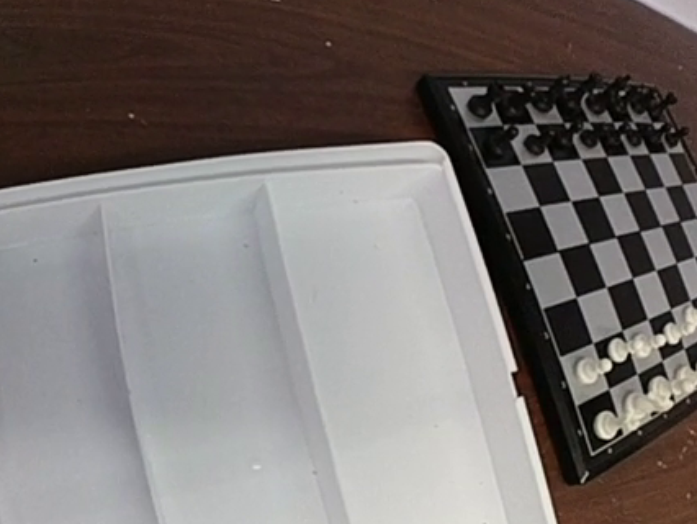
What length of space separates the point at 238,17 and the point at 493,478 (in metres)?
0.33

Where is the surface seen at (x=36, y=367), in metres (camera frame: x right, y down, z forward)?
(-0.148, 0.046, 0.230)

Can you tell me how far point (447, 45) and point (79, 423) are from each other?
0.36 metres

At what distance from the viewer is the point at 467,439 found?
28.8cm

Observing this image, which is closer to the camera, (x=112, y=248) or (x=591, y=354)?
(x=112, y=248)

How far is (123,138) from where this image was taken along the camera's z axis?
0.29 m

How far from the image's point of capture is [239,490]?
0.24 metres

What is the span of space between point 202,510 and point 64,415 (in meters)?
0.08

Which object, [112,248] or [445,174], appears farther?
[445,174]

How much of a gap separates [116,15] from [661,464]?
486 mm

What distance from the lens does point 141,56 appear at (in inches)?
12.26

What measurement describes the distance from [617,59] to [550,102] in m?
0.19

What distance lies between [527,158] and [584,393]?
16.3cm

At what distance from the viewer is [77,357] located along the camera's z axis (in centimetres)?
23.8

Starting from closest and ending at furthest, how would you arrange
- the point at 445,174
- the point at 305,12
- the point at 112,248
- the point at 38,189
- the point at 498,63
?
the point at 38,189 < the point at 112,248 < the point at 445,174 < the point at 305,12 < the point at 498,63

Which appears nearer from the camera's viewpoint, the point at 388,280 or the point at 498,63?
the point at 388,280

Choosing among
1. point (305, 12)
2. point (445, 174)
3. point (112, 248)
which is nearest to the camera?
point (112, 248)

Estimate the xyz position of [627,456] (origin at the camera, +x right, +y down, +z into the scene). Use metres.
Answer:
(0.180, 0.121, 0.307)

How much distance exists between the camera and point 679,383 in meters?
0.33

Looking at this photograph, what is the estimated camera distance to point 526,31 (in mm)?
446

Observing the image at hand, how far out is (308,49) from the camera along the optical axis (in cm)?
35.4

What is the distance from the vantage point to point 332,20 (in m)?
0.37

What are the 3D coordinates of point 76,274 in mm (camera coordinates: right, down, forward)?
(-135, 4, 251)
